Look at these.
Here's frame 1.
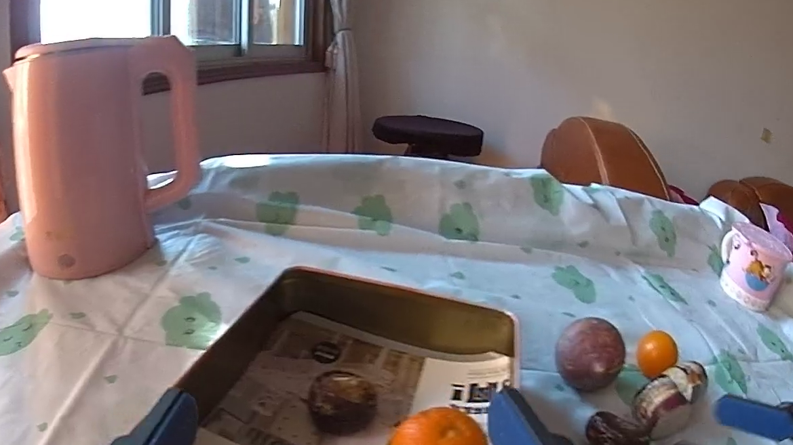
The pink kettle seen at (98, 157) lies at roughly 0.30m from the camera.
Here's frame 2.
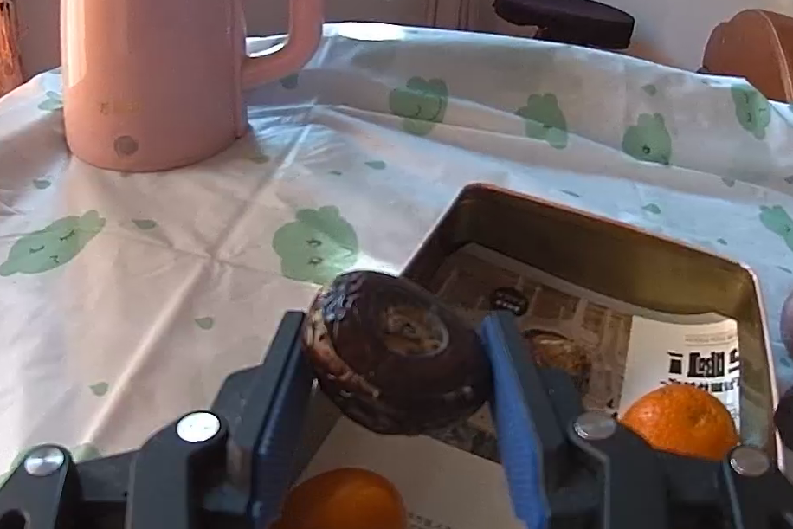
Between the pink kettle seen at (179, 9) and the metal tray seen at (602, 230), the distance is 0.27m.
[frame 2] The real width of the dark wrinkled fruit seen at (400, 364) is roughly 0.04m.
